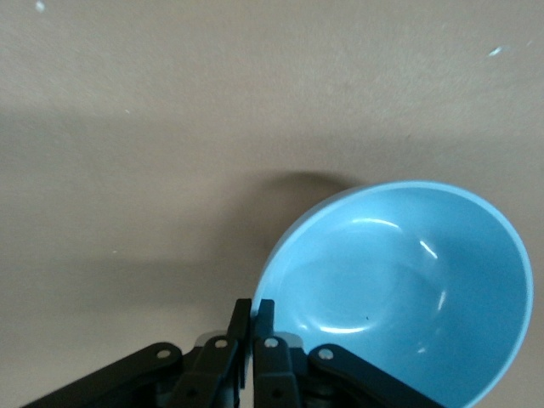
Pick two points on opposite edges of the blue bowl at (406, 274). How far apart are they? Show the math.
Real size ≈ 12.1 cm
Edges: (287, 232), (527, 326)
Size in the image = √((527 − 287)² + (326 − 232)²) = 258 px
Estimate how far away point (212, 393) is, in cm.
8.8
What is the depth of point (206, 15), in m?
0.162
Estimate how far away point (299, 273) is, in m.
0.181
